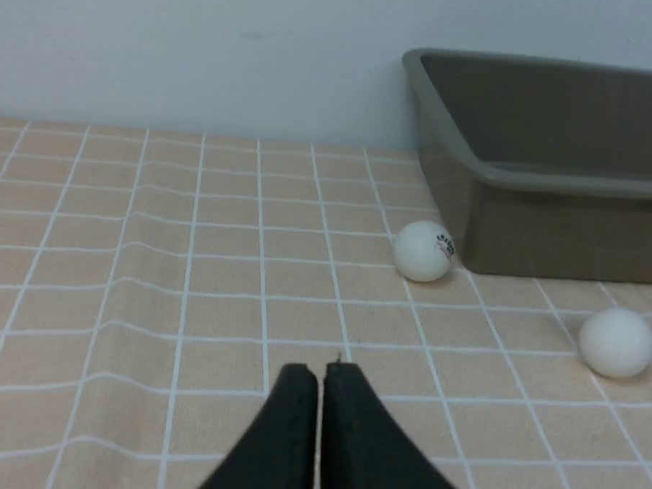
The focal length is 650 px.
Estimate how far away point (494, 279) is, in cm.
44.8
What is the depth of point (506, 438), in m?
0.334
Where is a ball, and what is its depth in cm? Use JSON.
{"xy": [422, 252], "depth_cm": 41.3}
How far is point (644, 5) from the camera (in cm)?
55.5
